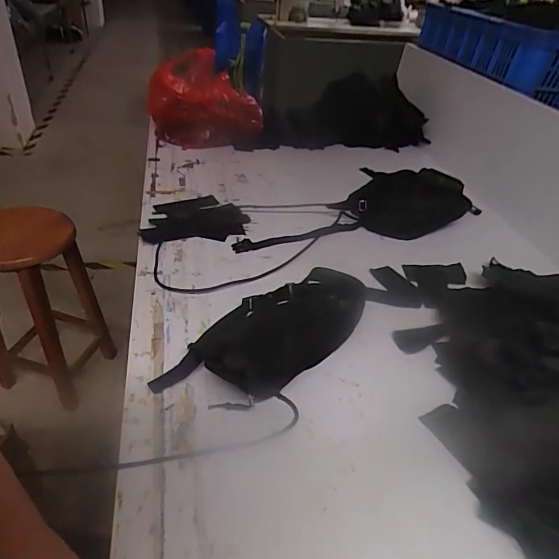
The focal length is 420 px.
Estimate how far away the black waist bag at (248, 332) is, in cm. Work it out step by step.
Edges: (159, 393), (324, 268)
Actual size ≈ 29.3 cm
Size in the image = sqrt((324 - 159)^2 + (393 - 268)^2) = 207 px
Distance from the camera = focal length * actual size / size in the image = 420 * 29.3 / 207 = 59.4 cm
